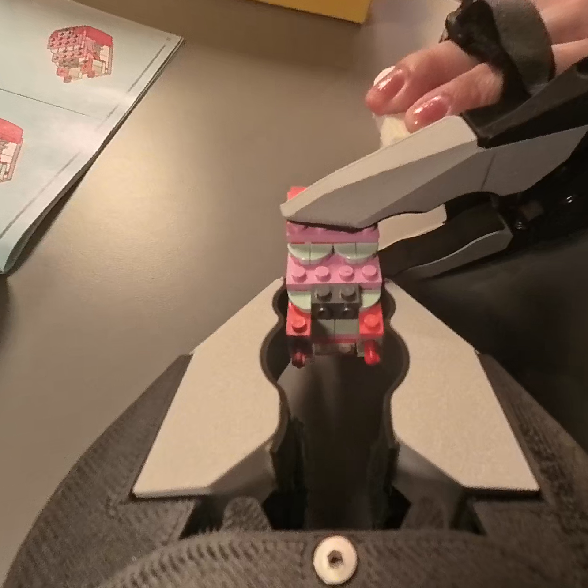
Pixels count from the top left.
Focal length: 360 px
1. Can you tell how far the small brick model @ 333,275 is from the camera?
4.6 in
2. What's the camera depth reading for the brown table @ 190,151?
8.6 in
3. How far into the scene is the open instruction booklet @ 21,87, counting from the camera?
8.8 in
4. please estimate depth for the point at 360,303
4.6 in
5. Need the camera-distance difference: the point at 321,406 minus the point at 533,41.
1.7 in
6. How far off is the point at 372,279 from whoever took this picture?
4.5 in
7. From the camera, how far is the point at 297,441?
5.6 in
8. What is the distance between the camera and the point at 42,80?
9.0 in
